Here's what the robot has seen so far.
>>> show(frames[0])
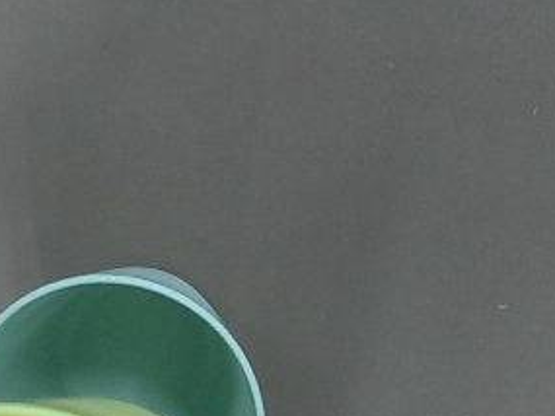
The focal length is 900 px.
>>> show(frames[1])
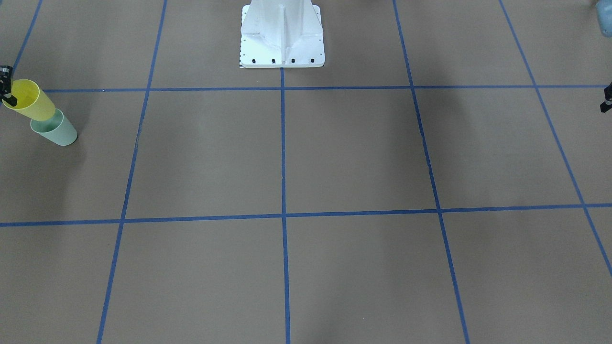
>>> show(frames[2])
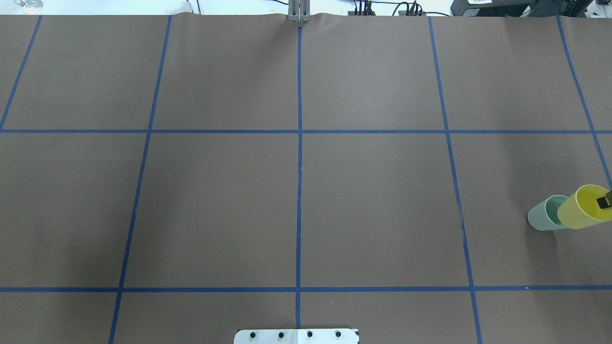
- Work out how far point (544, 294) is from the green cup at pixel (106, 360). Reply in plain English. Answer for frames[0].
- roughly 149 mm
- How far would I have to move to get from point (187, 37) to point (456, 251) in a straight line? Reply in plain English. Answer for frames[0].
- Best guess: 117 mm.
